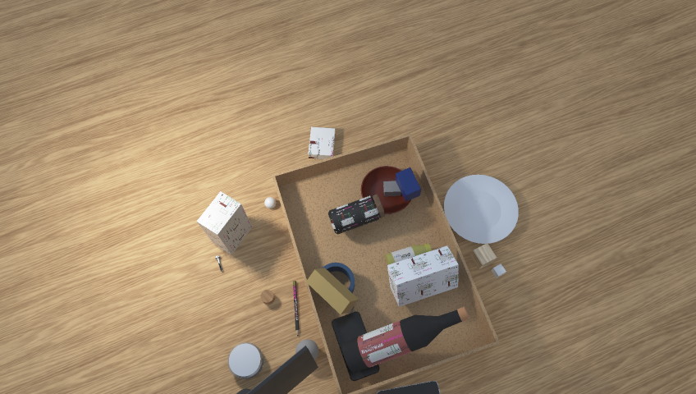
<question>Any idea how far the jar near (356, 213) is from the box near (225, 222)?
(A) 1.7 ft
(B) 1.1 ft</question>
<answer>B</answer>
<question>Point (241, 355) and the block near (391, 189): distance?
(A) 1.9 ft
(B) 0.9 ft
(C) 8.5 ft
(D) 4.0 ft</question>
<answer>A</answer>
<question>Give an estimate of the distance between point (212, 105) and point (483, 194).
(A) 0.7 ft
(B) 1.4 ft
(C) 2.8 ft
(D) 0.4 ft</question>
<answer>C</answer>
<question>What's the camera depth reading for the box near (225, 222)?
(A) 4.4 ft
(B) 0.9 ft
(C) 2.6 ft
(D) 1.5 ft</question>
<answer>A</answer>
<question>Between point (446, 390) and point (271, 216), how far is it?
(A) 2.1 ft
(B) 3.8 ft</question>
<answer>A</answer>
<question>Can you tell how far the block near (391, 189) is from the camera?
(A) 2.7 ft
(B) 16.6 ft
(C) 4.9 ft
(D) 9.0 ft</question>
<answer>C</answer>
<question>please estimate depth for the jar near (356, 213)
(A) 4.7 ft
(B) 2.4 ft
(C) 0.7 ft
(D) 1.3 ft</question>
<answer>A</answer>
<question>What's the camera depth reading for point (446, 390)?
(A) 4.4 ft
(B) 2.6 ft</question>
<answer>A</answer>
